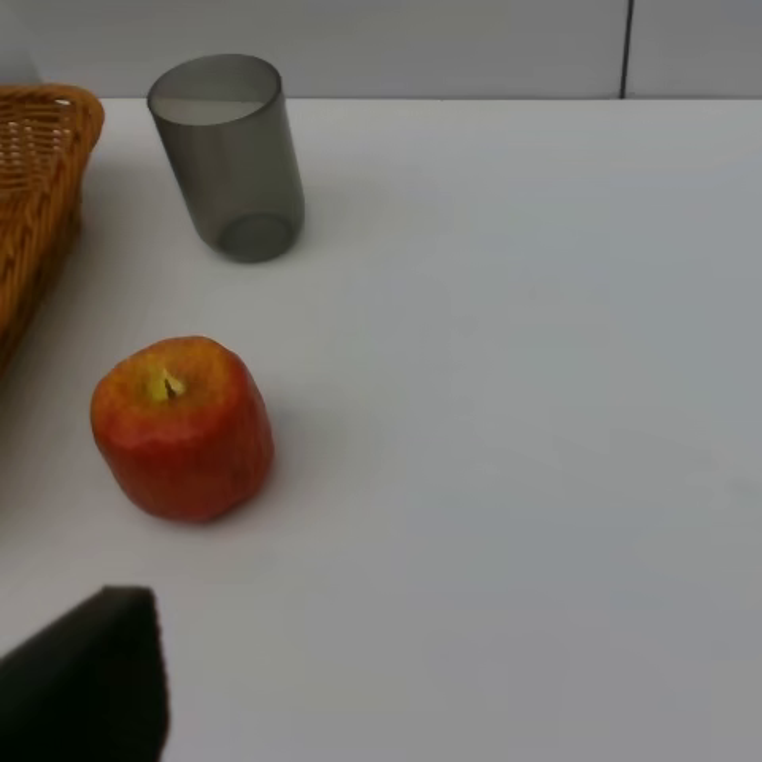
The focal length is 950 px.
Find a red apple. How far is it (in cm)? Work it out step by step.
Pixel: (181, 432)
Edges: (141, 352), (228, 508)
Apparent span = √((228 - 141)² + (508 - 352)²) = 179 px
Actual span ≈ 7.7 cm
Distance = focal length · actual span / apparent span = 950 · 7.7 / 179 = 40.9 cm
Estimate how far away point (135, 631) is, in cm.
10.6
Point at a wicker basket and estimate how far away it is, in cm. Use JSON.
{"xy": [51, 123], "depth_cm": 55.4}
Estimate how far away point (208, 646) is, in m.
0.394
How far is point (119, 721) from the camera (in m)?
0.102
